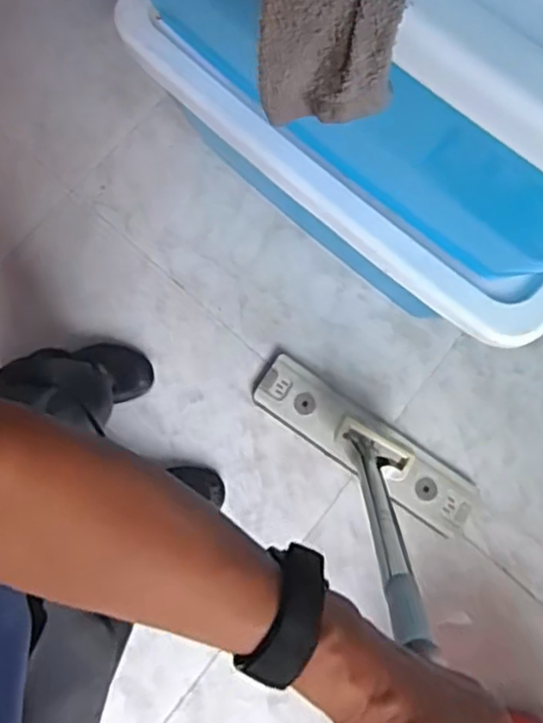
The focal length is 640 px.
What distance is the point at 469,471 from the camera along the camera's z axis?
4.219ft

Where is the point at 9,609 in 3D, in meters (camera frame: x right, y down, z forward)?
(-0.155, 0.134, 0.429)

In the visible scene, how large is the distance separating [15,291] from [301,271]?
0.579 m

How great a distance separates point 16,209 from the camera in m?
1.289

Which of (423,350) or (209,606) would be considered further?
(423,350)

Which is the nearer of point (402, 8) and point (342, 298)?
point (402, 8)

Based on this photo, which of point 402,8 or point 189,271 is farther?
point 189,271

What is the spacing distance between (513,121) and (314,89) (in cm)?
14.6

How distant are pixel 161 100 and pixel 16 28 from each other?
0.405 metres

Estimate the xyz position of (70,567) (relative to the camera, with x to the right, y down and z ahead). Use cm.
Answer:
(-9.3, 8.6, 32.9)

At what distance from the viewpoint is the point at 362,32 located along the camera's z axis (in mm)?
349

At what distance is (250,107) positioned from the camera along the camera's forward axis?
832mm

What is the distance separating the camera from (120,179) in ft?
4.243

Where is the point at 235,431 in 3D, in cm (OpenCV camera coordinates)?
(-6.9, 10.2, 127.8)

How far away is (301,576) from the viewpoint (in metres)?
0.374

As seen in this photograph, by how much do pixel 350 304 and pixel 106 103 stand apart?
674 millimetres

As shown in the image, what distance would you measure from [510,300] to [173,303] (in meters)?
0.701

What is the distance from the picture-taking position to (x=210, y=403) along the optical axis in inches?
50.74

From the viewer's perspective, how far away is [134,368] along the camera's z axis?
49.68 inches

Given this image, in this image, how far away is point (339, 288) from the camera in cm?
129.6

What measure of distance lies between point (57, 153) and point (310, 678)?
119.5cm
